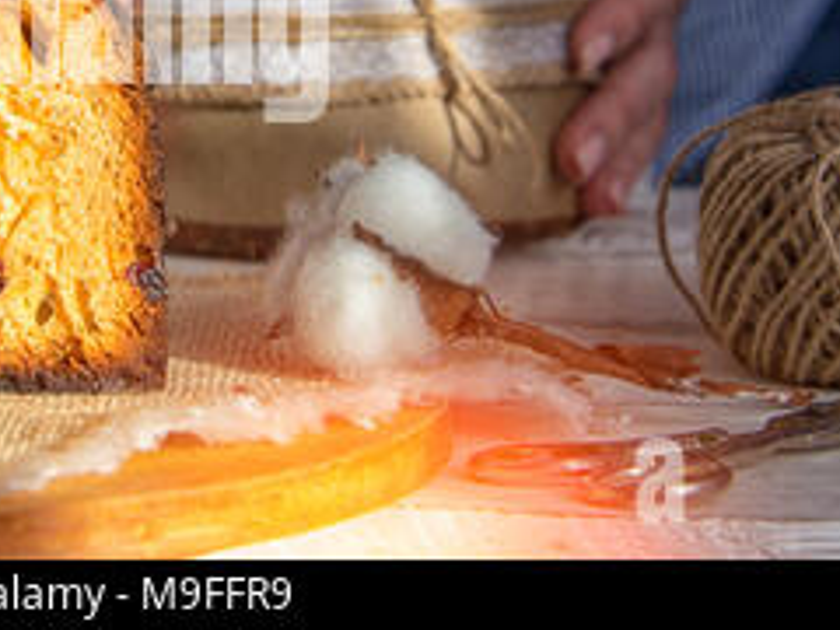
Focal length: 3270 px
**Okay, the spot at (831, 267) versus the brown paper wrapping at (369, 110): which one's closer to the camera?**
The spot at (831, 267) is in front.

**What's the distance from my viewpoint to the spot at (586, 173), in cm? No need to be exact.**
Maybe 106cm.

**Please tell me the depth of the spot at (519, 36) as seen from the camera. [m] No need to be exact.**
Somewhere near 1.04m.

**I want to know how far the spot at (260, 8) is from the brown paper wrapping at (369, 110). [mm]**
About 47mm.

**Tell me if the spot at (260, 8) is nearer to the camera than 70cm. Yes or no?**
No

